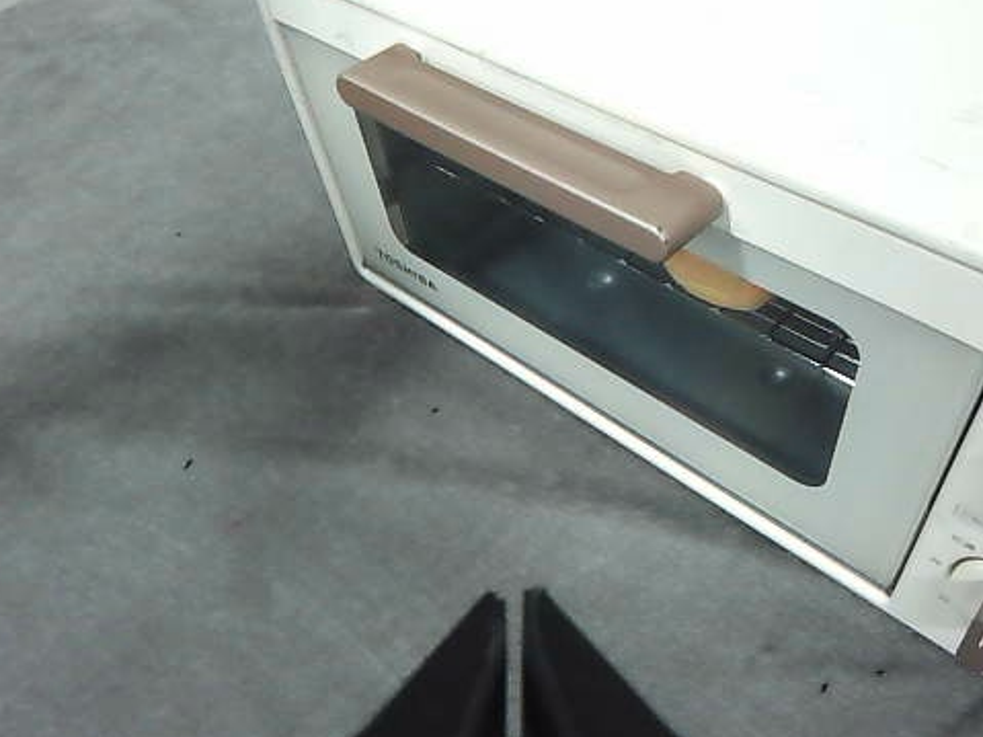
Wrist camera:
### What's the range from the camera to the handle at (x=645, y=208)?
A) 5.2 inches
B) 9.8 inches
B) 9.8 inches

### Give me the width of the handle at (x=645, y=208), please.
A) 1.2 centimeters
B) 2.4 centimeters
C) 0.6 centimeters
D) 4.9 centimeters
B) 2.4 centimeters

